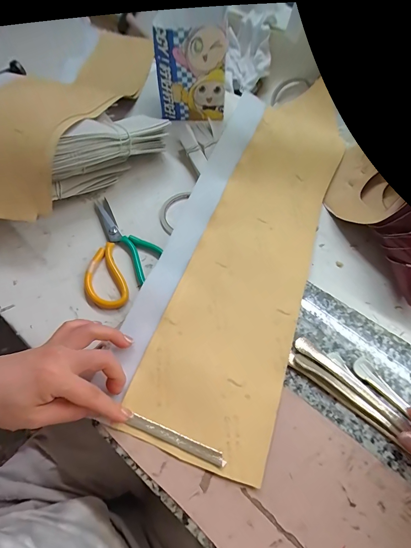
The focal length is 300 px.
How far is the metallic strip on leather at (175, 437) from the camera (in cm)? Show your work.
Opposite edges: (129, 417), (226, 463)
Actual size ≈ 10.2 cm
Apparent size = √((226 - 129)² + (463 - 417)²) = 107 px
Distance = focal length · actual size / apparent size = 300 · 10.2 / 107 = 28.6 cm
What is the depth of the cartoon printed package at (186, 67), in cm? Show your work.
Opposite edges: (198, 27), (197, 120)
Actual size ≈ 16.8 cm
Apparent size = √((198 - 197)² + (120 - 27)²) = 93 px
Distance = focal length · actual size / apparent size = 300 · 16.8 / 93 = 54.2 cm
